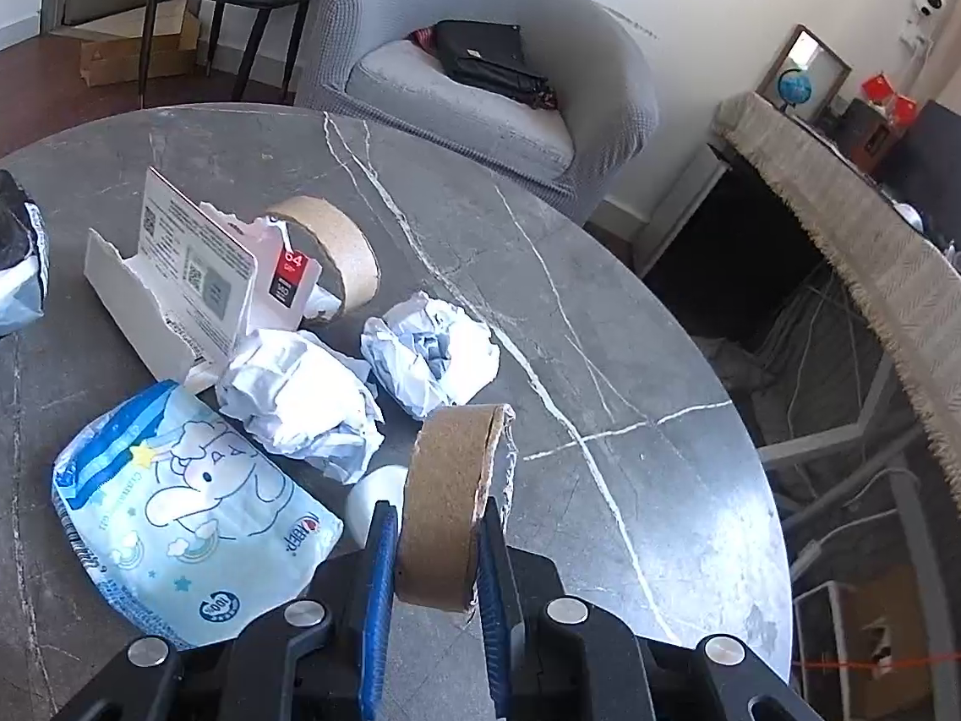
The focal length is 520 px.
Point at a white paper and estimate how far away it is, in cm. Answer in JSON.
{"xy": [287, 390], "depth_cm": 13.1}
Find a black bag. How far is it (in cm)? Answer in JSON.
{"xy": [479, 54], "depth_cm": 102.7}
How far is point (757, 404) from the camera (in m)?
1.374
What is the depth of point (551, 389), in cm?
23.6
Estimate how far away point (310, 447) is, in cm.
13.6
